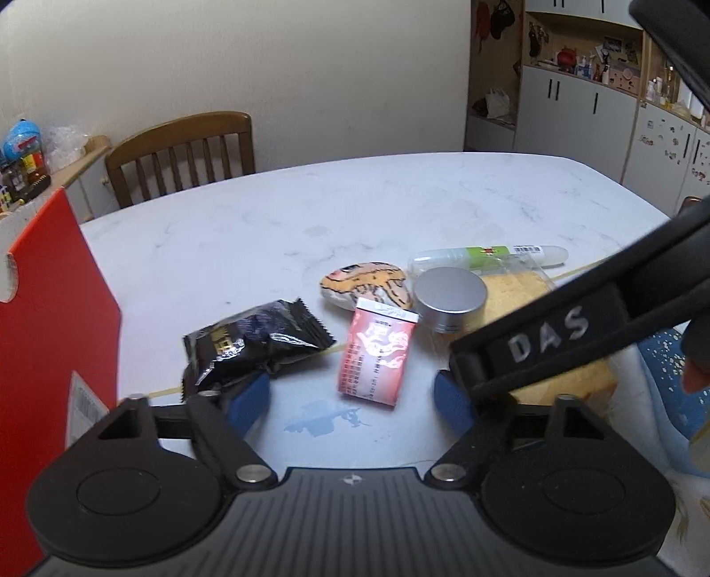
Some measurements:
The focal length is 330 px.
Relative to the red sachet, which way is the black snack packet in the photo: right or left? left
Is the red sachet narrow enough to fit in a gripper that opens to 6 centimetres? Yes
